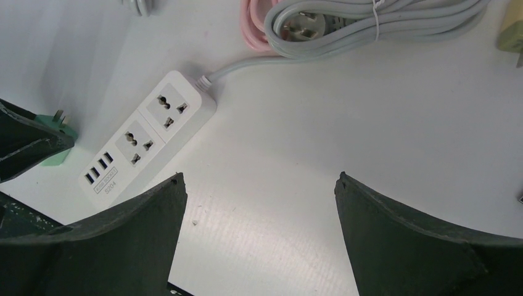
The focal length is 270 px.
- gap between jaw tips and the green plug at (57,158)? Use inches. No need to be exact.
- Approximately 11 inches
- The gripper must shift which way to line up with the white power strip at (177,109), left or right?
- Left
- Is 6 inches more than the distance from the fingertips to the yellow plug at (510,35)?
- No
- How far does the hand have to reach forward to get level with the white power strip at (177,109)? Use inches. No need to be exact.
- Approximately 4 inches
